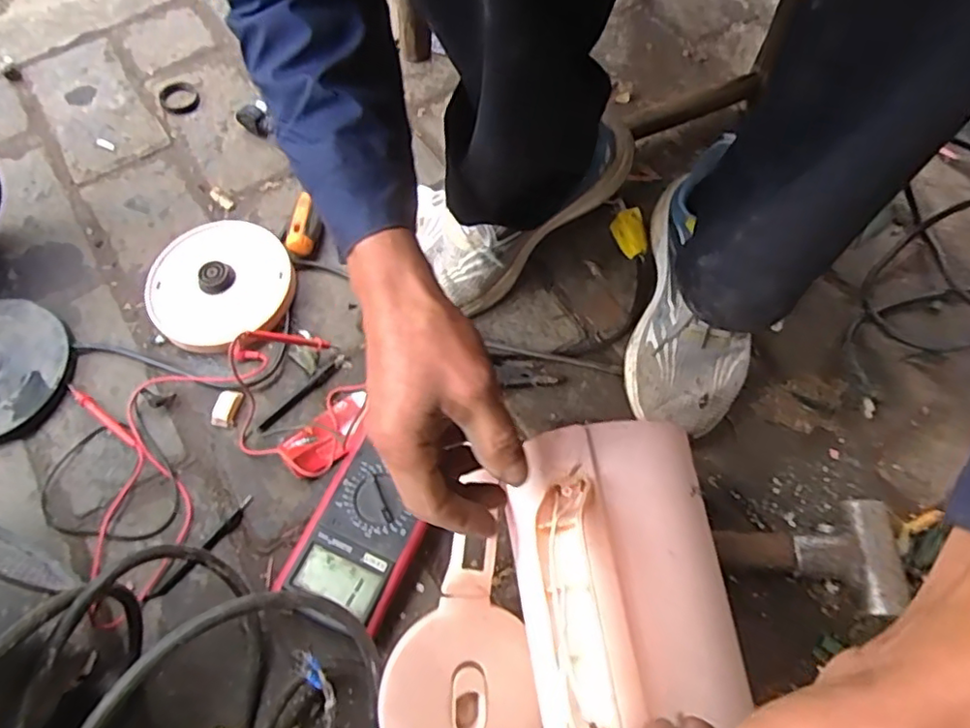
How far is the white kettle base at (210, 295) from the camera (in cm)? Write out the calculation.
Edges: (144, 286), (296, 286)
Actual size ≈ 15.1 cm
Size in the image = 296 − 144 = 152 px
Focal length ≈ 610 px
Distance from the camera = focal length × actual size ÷ size in the image = 610 × 15.1 ÷ 152 = 60.6 cm
